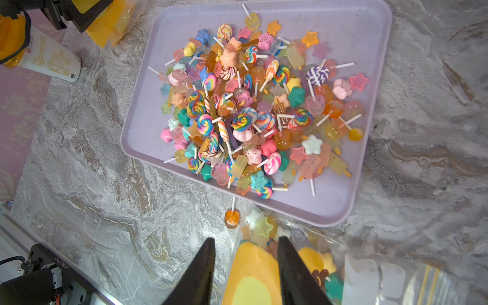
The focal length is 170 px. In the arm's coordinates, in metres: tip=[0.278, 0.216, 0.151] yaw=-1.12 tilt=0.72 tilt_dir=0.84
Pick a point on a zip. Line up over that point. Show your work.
Zip: pixel (425, 280)
Where the gripper would land: (276, 213)
Error right in the image ≈ 0.145 m
Error up in the image ≈ -0.054 m
Image right, in the arm's axes = (cos(yaw), sin(yaw)) = (cos(-1.12), sin(-1.12)) = (0.436, -0.900)
Image up, in the arm's axes = (-sin(yaw), cos(yaw)) = (0.900, 0.436)
Move = error right × image right + error up × image up = 0.145 × (0.436, -0.900) + (-0.054) × (0.900, 0.436) = (0.015, -0.154) m
New position = tip + move = (0.278, 0.216) + (0.015, -0.154) = (0.293, 0.062) m
Length of the move = √(0.015² + (-0.154)²) = 0.155 m
Lined up before moving (within 0.02 m)? 0.155 ≥ 0.02, so no
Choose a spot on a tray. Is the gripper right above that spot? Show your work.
Tray: pixel (369, 26)
Where the gripper would land: (276, 213)
Error right in the image ≈ 0.122 m
Error up in the image ≈ 0.216 m
Image right, in the arm's axes = (cos(yaw), sin(yaw)) = (cos(-1.12), sin(-1.12)) = (0.436, -0.900)
Image up, in the arm's axes = (-sin(yaw), cos(yaw)) = (0.900, 0.436)
Move = error right × image right + error up × image up = 0.122 × (0.436, -0.900) + 0.216 × (0.900, 0.436) = (0.248, -0.016) m
New position = tip + move = (0.278, 0.216) + (0.248, -0.016) = (0.526, 0.200) m
Length of the move = √(0.248² + (-0.016)²) = 0.249 m
Lined up (within 0.02 m)? 0.249 ≥ 0.02, so no
